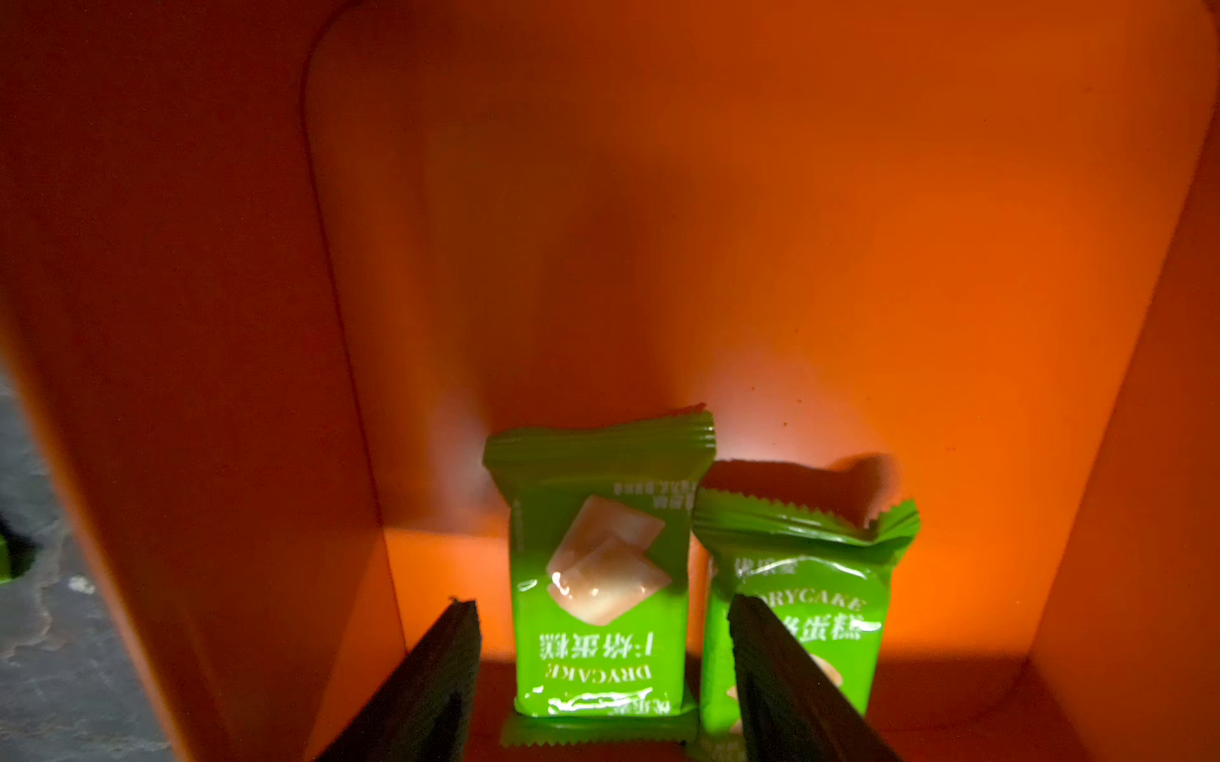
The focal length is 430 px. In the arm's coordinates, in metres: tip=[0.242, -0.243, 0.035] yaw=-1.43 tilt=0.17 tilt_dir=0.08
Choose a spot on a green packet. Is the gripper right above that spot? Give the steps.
Green packet: pixel (595, 487)
Going straight down, the gripper lands at: (606, 589)
Offset right in the image ≈ -0.003 m
Offset up in the image ≈ 0.025 m
Image right, in the arm's axes = (cos(yaw), sin(yaw)) = (cos(-1.43), sin(-1.43)) = (0.140, -0.990)
Image up, in the arm's axes = (-sin(yaw), cos(yaw)) = (0.990, 0.140)
Move = offset right × image right + offset up × image up = -0.003 × (0.140, -0.990) + 0.025 × (0.990, 0.140) = (0.024, 0.006) m
New position = tip + move = (0.242, -0.243) + (0.024, 0.006) = (0.266, -0.237) m
Distance to move = √(0.024² + 0.006²) = 0.025 m
Lined up (within 0.02 m)? 0.025 ≥ 0.02, so no
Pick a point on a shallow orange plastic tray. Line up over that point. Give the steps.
Shallow orange plastic tray: pixel (370, 233)
Going straight down, the gripper lands at: (606, 589)
Offset right in the image ≈ -0.052 m
Offset up in the image ≈ 0.077 m
Image right, in the arm's axes = (cos(yaw), sin(yaw)) = (cos(-1.43), sin(-1.43)) = (0.140, -0.990)
Image up, in the arm's axes = (-sin(yaw), cos(yaw)) = (0.990, 0.140)
Move = offset right × image right + offset up × image up = -0.052 × (0.140, -0.990) + 0.077 × (0.990, 0.140) = (0.069, 0.062) m
New position = tip + move = (0.242, -0.243) + (0.069, 0.062) = (0.311, -0.181) m
Distance to move = √(0.069² + 0.062²) = 0.093 m
Lined up before the move (within 0.02 m)? 0.093 ≥ 0.02, so no
